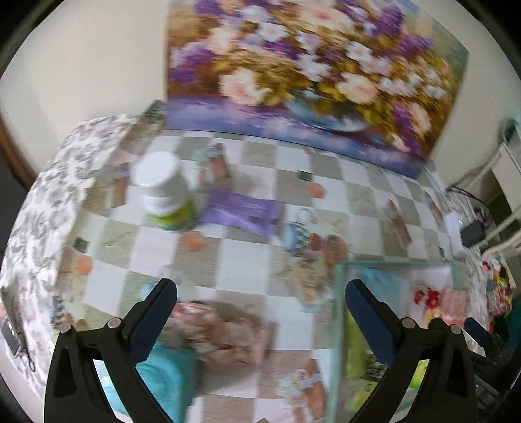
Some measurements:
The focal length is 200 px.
If you measured the purple packet with a tape, what would you get along its longest side? approximately 3.9 inches
What's the straight distance from the light blue cloth at (171, 373) over to the flower painting at (362, 80)? approximately 18.4 inches
For this photo, is the flower painting or the light blue cloth at (171, 373) closer to the camera? the light blue cloth
